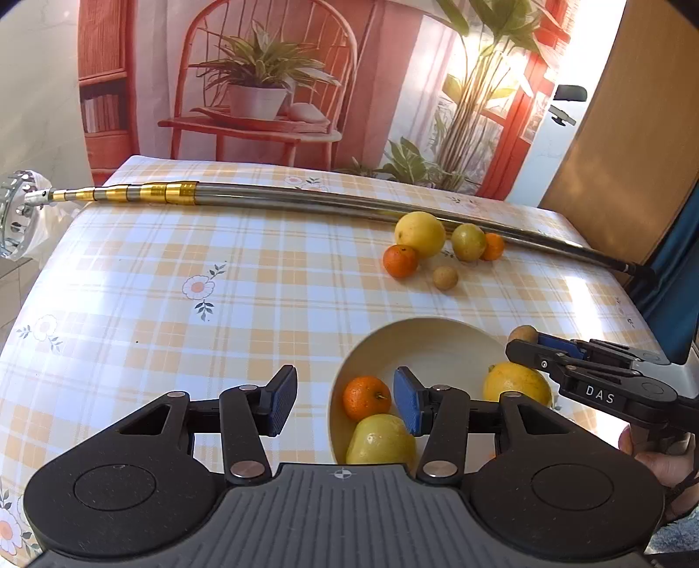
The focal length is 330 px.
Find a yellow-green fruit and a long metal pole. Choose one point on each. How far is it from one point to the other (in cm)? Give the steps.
Yellow-green fruit: at (418, 229), depth ≈ 34.6 cm
Long metal pole: at (158, 192), depth ≈ 35.0 cm
Difference across the image ≈ 32.0 cm
Depth difference = 35.0 − 34.6 = 0.4 cm
Total distance = √(difference across the image² + depth difference²) = √(32.0² + 0.4²) = 32.0 cm
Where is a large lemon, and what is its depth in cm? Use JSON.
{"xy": [506, 375], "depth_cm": 22.7}
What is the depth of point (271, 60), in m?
0.587
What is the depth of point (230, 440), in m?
0.068
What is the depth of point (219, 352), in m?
0.246
